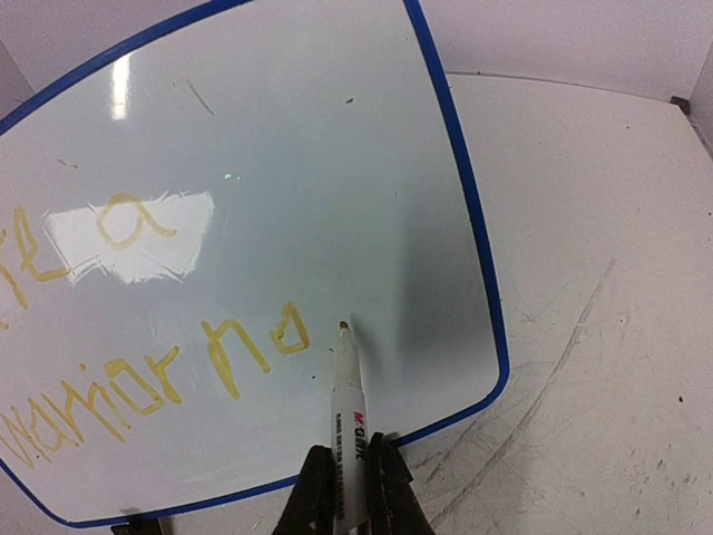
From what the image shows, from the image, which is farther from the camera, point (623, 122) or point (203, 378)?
point (623, 122)

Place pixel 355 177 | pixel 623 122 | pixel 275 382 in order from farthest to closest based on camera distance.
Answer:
pixel 623 122 > pixel 275 382 > pixel 355 177

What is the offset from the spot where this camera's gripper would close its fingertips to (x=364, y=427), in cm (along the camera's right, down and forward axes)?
(0.2, -1.0, 0.1)

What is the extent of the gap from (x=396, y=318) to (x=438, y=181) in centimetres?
5.5

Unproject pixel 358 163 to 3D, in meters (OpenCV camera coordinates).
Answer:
(0.003, -0.037, 0.129)

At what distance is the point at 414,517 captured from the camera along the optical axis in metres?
0.06

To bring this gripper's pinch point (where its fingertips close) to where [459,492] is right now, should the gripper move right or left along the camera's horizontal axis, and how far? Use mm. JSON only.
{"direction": "right", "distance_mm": 58}

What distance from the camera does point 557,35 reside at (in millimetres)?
353

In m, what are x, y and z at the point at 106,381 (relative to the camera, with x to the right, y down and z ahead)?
(-0.106, 0.049, 0.140)

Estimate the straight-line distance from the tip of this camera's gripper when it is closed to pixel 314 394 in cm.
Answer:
6.6

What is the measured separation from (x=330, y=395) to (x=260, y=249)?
71 mm

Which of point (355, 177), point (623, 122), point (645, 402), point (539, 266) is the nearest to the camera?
point (355, 177)

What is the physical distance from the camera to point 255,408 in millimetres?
157

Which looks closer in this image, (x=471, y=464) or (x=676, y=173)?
(x=471, y=464)

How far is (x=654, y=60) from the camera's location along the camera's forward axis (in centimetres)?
32.2

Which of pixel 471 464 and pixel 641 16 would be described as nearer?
pixel 471 464

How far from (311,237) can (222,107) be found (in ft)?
0.18

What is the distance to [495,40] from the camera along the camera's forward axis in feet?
1.27

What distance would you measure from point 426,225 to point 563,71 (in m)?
0.42

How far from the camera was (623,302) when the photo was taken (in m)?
0.22

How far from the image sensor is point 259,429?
162mm

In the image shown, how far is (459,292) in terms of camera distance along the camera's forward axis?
14.9 cm

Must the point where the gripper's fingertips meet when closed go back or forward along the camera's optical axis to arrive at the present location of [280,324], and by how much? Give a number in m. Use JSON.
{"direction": "forward", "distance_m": 0.050}

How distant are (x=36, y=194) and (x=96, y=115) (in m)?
0.04

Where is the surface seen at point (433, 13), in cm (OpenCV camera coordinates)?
(10.1, -30.5, 38.0)

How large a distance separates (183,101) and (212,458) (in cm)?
15.8

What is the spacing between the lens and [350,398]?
4.09 inches
